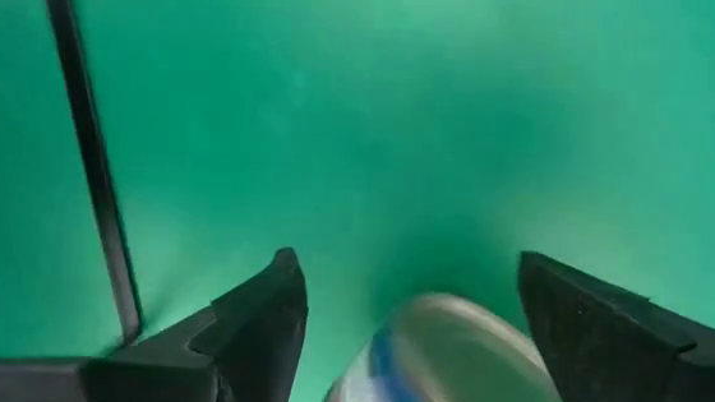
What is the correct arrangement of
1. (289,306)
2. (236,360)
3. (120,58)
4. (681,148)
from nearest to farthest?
(236,360) < (289,306) < (681,148) < (120,58)

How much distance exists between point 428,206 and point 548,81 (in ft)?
0.196

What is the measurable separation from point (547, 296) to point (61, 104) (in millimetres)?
195

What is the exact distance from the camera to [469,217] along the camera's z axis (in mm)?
155

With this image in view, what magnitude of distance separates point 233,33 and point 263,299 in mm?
113

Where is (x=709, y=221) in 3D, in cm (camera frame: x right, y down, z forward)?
(12.1, 0.7, 13.6)

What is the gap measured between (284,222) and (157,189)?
0.057 m

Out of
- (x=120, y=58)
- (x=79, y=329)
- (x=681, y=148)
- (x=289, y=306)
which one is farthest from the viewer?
(x=79, y=329)

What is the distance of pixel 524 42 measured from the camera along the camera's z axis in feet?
0.440

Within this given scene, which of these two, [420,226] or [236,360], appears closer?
[236,360]

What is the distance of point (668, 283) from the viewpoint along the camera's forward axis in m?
0.145

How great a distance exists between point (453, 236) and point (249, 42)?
105 millimetres

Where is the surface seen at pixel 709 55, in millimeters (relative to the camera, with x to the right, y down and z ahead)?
(109, -45, 123)

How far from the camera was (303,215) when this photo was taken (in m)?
0.169

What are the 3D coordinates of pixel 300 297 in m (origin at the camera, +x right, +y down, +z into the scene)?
(-0.013, 0.022, 0.097)

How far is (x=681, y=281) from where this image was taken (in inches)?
5.66

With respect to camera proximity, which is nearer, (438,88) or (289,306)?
(289,306)

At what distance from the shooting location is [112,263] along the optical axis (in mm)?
195

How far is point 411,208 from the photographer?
6.24 inches

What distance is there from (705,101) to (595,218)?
0.162 ft

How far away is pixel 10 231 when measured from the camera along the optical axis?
202mm

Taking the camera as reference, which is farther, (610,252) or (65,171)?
(65,171)

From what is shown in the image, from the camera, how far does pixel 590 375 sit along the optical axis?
0.246 feet
